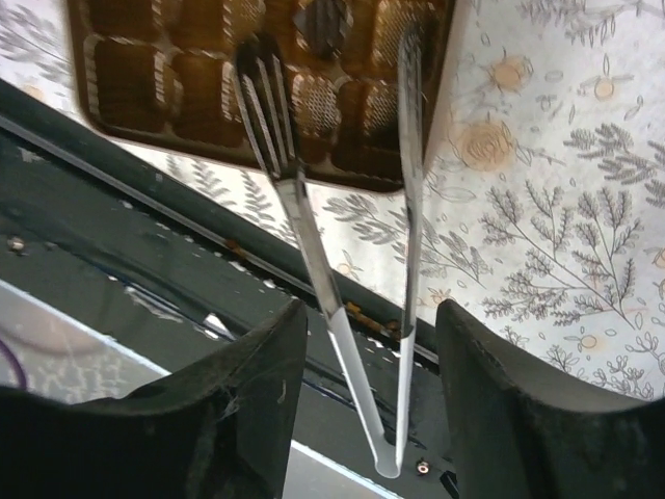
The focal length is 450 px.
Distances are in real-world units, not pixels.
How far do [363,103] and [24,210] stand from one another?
27.5 centimetres

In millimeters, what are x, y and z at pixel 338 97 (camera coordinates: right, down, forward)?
(3, -79, 234)

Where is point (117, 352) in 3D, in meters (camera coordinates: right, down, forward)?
(-0.173, 0.084, 0.379)

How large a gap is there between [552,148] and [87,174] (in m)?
0.31

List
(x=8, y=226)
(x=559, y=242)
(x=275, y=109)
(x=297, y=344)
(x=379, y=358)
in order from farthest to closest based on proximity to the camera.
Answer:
(x=8, y=226), (x=379, y=358), (x=559, y=242), (x=275, y=109), (x=297, y=344)

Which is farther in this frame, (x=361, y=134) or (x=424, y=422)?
(x=424, y=422)

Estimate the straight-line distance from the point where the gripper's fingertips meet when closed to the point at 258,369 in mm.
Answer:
64

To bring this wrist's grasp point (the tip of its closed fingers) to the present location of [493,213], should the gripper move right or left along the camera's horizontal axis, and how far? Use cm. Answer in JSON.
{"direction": "right", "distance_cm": 8.1}

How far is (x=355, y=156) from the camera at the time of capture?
0.23m

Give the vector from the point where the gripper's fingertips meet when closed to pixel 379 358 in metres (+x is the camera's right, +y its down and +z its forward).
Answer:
(0.021, 0.056, 0.164)

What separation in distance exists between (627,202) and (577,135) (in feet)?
0.15

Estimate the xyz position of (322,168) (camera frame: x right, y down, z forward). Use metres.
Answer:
(-0.004, -0.039, 0.220)

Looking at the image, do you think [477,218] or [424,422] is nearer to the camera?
[477,218]

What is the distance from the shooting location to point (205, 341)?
347mm

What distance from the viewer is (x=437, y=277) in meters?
0.28

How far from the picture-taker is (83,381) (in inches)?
15.96

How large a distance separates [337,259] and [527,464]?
0.24 m

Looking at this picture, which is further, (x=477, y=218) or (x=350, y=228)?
(x=350, y=228)

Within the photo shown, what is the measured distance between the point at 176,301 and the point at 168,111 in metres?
0.16

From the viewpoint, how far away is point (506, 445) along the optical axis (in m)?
0.07

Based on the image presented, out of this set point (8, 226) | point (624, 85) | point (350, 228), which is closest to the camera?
point (624, 85)

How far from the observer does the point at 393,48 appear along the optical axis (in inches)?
8.75

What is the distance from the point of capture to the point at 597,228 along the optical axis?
23.9 cm

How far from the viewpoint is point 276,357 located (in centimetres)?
10.4

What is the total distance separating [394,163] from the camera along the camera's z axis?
22.8 centimetres

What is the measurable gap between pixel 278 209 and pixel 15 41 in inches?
7.82

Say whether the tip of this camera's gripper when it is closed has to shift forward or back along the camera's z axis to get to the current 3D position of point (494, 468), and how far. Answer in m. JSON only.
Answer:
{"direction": "back", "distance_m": 0.074}
